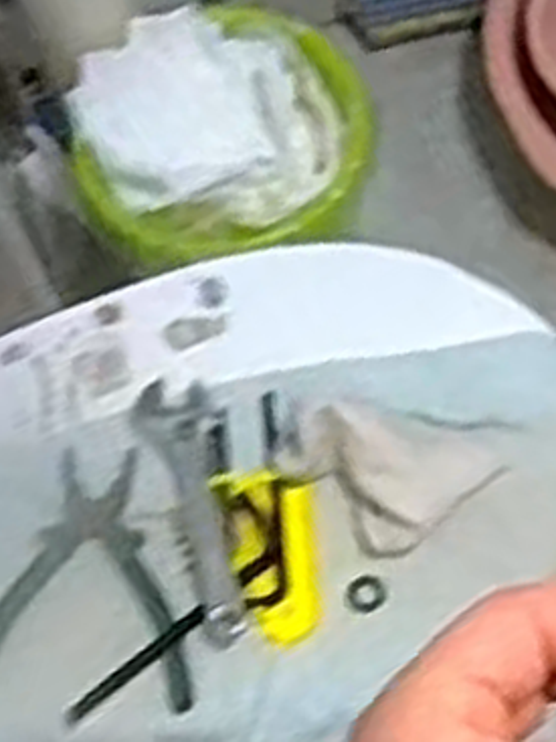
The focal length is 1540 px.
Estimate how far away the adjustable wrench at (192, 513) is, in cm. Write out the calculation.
Edges: (155, 380), (245, 628)
Actual size parallel to the image plane ≈ 17.3 cm
Size in the image = sqrt((245 - 155)^2 + (628 - 380)^2) = 264 px
Depth = focal length * actual size / size in the image = 1540 * 17.3 / 264 = 100.9 cm
